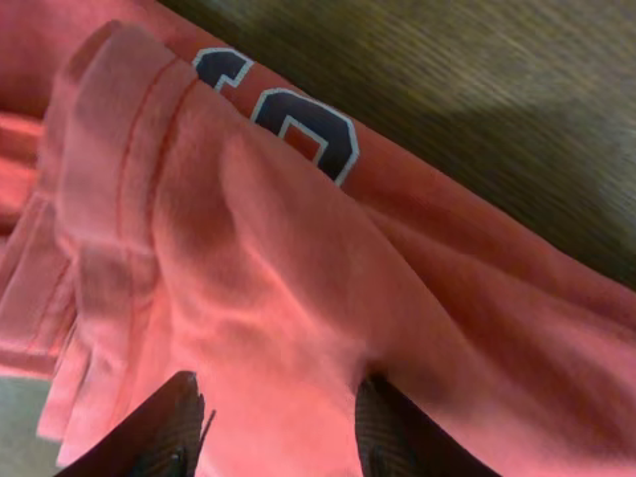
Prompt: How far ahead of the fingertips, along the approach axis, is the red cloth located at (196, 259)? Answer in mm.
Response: 14

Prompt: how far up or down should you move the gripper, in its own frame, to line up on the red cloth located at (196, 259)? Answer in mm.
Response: up by 27

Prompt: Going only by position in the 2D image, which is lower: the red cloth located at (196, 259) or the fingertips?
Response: the fingertips

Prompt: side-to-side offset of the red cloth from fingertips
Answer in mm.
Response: left by 18

